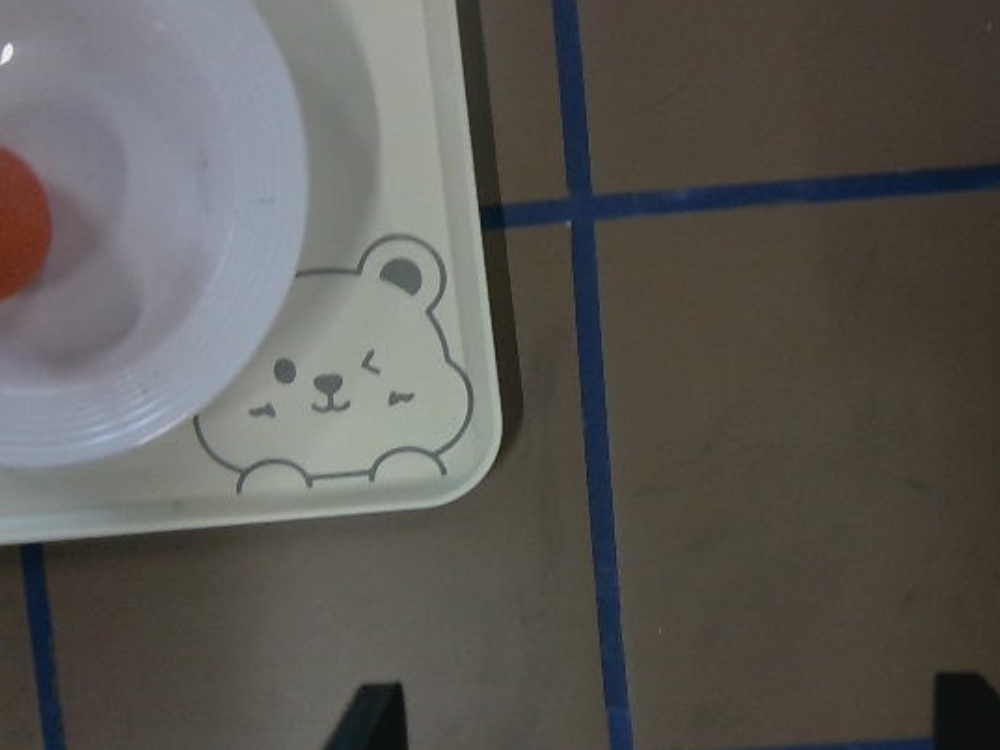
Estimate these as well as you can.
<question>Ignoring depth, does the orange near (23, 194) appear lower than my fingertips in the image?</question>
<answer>no</answer>
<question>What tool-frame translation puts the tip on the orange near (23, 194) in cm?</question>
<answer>left by 23.8 centimetres, up by 11.6 centimetres, forward by 18.7 centimetres</answer>
